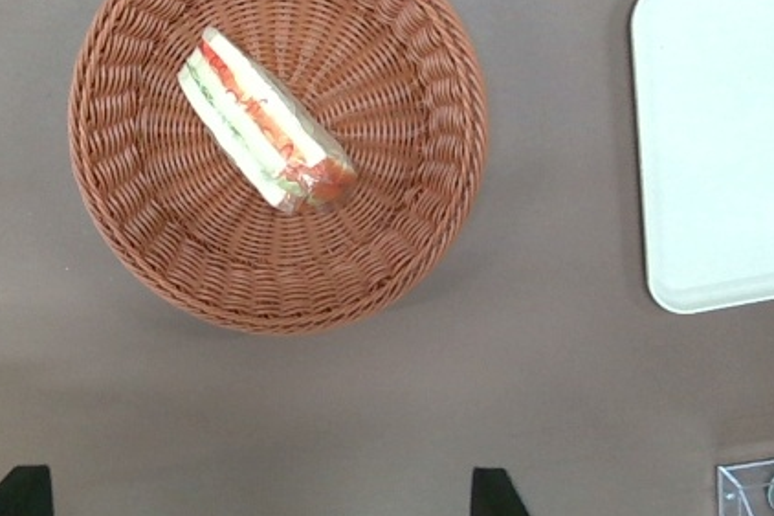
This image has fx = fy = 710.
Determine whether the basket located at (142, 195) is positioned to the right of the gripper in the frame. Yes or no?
No
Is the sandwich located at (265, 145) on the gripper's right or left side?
left
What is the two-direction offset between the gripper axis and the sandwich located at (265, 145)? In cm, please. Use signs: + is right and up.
[-2.1, 6.9]
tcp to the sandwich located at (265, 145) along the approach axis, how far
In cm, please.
29.5
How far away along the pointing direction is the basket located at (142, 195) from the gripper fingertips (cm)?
39.2
